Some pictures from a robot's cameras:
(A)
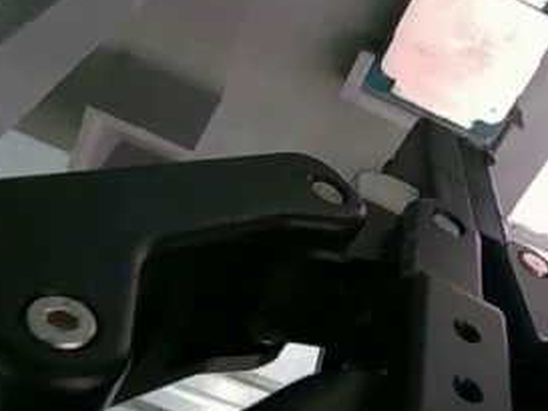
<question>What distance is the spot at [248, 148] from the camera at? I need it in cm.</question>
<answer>about 28.1 centimeters</answer>
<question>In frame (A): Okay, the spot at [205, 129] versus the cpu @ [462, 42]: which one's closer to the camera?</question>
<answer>the cpu @ [462, 42]</answer>
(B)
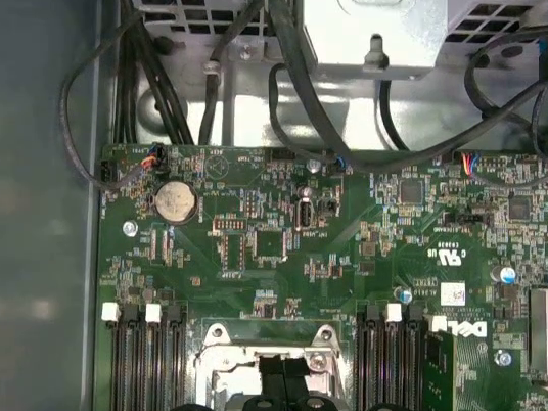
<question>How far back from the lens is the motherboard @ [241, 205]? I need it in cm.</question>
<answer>about 21.3 centimeters</answer>
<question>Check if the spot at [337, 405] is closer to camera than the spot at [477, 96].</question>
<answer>yes</answer>
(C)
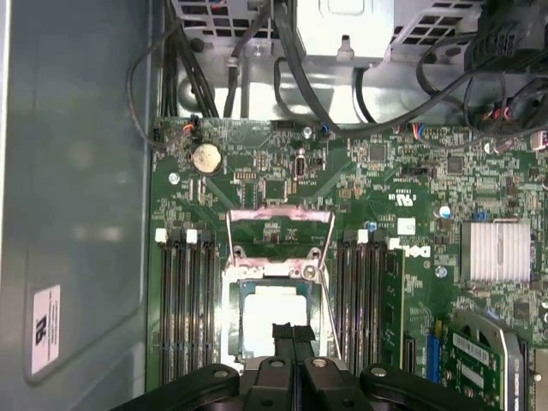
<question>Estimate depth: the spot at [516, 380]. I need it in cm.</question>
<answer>about 17.7 centimeters</answer>
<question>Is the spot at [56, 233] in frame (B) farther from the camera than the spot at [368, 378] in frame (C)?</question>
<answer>yes</answer>
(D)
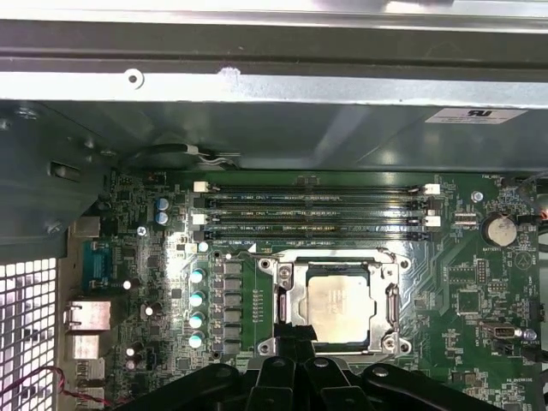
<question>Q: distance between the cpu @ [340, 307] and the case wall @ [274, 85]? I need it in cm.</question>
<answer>about 17.4 centimeters</answer>
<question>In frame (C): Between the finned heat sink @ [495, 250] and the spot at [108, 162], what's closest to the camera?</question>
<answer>the spot at [108, 162]</answer>
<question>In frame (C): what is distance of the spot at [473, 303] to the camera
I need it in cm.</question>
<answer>about 24.8 centimeters</answer>
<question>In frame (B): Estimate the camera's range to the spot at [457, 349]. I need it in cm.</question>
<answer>about 21.3 centimeters</answer>
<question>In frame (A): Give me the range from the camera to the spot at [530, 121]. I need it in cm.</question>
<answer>about 25.7 centimeters</answer>
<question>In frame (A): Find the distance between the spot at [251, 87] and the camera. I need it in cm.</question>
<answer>about 26.8 centimeters</answer>
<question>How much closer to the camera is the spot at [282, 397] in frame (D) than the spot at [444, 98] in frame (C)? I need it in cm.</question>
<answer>15.3 centimeters</answer>
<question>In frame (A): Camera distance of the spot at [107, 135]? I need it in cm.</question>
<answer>about 24.9 centimeters</answer>
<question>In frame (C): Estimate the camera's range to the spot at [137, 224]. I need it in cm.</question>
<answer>about 22.6 centimeters</answer>
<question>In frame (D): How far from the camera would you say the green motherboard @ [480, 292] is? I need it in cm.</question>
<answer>about 23.4 centimeters</answer>
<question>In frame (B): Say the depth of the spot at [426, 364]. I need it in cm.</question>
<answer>about 20.1 centimeters</answer>
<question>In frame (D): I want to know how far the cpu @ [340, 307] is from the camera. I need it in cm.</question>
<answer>about 22.2 centimeters</answer>
